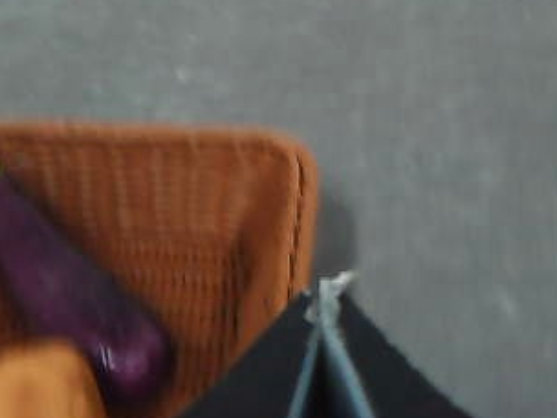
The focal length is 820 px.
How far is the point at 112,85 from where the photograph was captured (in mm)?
593

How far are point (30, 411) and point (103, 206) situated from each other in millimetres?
167

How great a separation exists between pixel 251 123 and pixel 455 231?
16.4cm

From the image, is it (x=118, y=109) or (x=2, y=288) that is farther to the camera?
(x=118, y=109)

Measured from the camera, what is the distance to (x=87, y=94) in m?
0.582

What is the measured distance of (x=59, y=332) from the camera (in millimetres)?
346

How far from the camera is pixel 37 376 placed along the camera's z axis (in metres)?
0.303

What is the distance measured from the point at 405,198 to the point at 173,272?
14.8 cm

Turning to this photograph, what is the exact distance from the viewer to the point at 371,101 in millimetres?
573

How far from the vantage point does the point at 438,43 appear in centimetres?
63.9

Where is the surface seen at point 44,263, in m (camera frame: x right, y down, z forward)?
(-0.101, 0.023, 0.369)

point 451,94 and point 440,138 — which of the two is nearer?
point 440,138

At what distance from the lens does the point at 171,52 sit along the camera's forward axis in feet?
2.065

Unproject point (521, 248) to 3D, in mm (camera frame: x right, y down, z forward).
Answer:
(135, 22, 453)

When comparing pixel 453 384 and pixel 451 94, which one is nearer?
pixel 453 384

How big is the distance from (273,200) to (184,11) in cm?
32.0

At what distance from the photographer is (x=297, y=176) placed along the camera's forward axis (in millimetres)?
404
